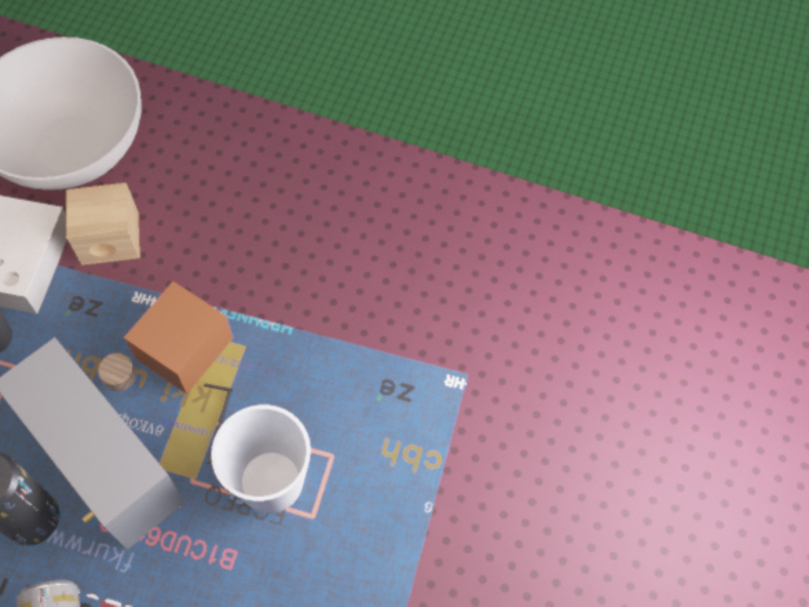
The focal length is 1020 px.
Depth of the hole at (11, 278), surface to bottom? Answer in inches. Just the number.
0.4

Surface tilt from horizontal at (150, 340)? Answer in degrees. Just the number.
0

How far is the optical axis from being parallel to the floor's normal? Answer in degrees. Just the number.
26

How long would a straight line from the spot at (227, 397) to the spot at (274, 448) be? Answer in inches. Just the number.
3.0

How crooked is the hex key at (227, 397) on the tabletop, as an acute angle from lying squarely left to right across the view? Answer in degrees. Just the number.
79

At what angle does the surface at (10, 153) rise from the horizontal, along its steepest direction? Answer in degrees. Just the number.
43

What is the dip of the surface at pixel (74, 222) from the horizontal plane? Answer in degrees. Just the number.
0

